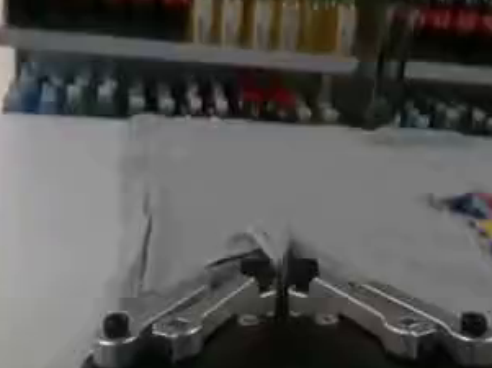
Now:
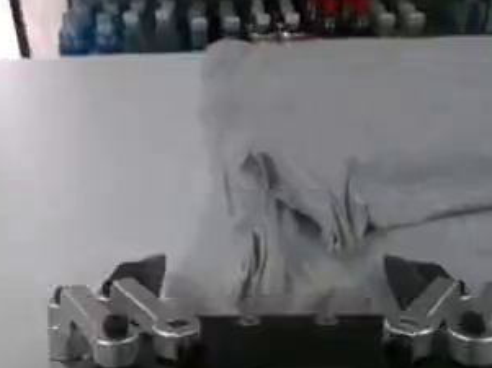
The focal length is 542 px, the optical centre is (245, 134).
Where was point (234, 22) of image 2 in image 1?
[169, 103]
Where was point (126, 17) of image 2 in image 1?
[70, 89]
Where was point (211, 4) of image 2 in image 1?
[150, 85]
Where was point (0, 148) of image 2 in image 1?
out of view
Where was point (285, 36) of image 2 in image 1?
[213, 120]
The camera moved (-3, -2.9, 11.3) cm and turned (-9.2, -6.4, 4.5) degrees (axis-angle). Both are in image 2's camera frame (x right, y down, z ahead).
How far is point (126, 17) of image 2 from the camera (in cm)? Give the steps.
In image 1: (70, 89)
Lens distortion: small
Corrected for the turn = (70, 89) rotated by (9.2, 6.4, -4.5) degrees = (125, 14)
Parallax in y = 14 - 17 = -3 px, too small to triangulate
Depth ~ 119.6 cm
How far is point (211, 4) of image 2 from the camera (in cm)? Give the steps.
In image 1: (150, 85)
Lens distortion: small
Corrected for the turn = (150, 85) rotated by (9.2, 6.4, -4.5) degrees = (203, 2)
Parallax in x = 203 - 211 = -8 px, too small to triangulate
Depth ~ 135.7 cm
